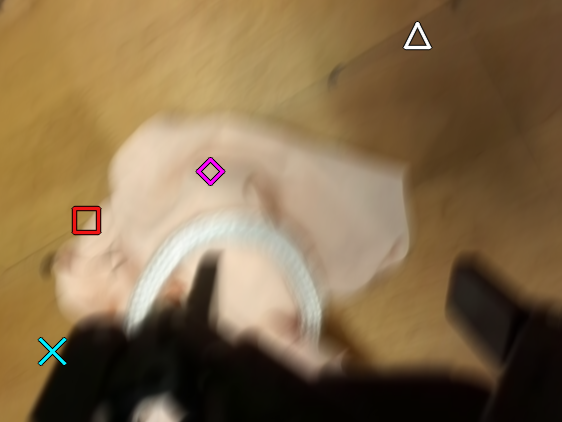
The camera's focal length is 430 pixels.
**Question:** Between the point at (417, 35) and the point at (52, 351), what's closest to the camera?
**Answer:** the point at (417, 35)

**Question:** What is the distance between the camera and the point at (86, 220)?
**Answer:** 27.2 cm

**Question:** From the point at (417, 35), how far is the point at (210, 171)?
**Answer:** 12.6 cm

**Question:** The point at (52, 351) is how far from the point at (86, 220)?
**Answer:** 10.2 cm

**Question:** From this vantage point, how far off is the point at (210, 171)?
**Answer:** 21.9 cm

